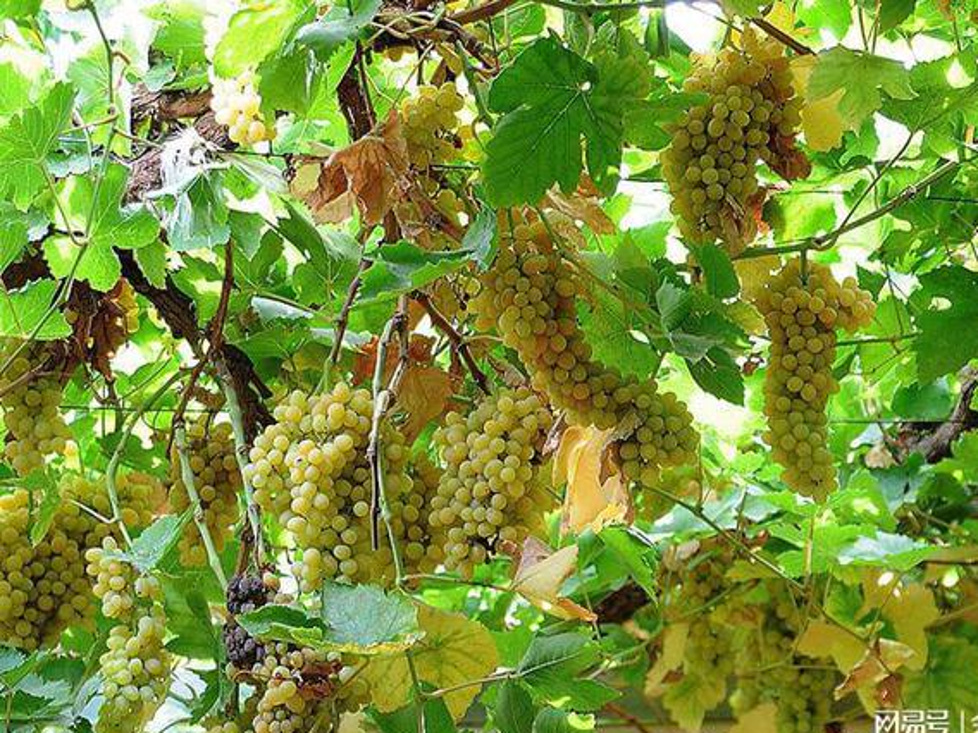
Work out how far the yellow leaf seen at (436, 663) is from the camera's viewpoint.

185.4 centimeters.

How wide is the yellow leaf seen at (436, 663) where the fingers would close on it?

11.2 centimeters.

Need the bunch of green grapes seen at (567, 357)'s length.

22.3 centimeters.

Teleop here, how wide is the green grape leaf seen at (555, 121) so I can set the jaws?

15.2 centimeters.

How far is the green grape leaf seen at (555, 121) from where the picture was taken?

172.0 centimeters.

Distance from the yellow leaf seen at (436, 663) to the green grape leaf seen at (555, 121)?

48.0 centimeters.

